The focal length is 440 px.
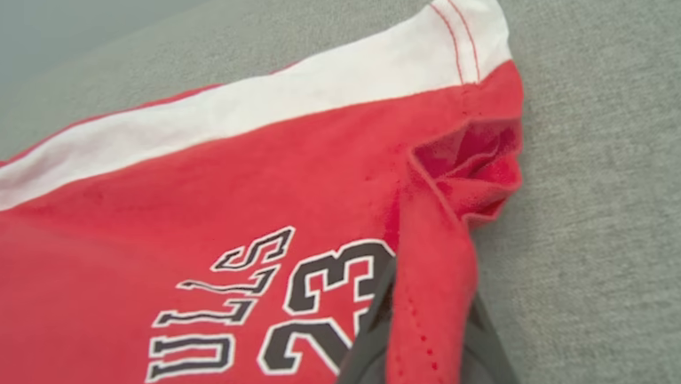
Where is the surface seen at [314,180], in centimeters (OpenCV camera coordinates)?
(-0.7, -0.3, 13.5)

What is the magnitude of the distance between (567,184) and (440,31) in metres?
0.067

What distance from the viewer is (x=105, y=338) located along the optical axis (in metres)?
0.124

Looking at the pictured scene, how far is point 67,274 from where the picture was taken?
0.145m

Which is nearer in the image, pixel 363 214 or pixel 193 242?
pixel 363 214

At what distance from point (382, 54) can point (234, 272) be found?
87 mm

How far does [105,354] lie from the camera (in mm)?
124

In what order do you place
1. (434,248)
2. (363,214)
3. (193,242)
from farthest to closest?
(193,242), (363,214), (434,248)

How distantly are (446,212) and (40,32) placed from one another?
0.860 meters

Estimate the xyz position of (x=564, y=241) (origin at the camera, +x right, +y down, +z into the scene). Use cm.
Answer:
(5.6, 1.2, 10.4)

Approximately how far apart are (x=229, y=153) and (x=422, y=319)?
0.099 meters

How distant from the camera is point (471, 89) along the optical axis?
131mm

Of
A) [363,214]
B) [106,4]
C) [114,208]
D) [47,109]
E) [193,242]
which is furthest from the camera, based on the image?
[106,4]

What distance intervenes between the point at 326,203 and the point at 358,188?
0.010 meters

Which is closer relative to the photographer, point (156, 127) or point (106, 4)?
point (156, 127)

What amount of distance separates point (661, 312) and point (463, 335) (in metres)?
0.050

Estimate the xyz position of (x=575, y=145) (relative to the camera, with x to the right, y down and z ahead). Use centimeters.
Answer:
(6.7, -1.4, 11.9)

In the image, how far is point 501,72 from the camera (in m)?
0.131

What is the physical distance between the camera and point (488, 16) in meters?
0.140

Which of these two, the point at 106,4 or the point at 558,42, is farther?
the point at 106,4

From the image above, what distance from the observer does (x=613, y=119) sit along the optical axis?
119mm

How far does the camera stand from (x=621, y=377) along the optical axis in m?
0.081

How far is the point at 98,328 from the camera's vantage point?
127mm
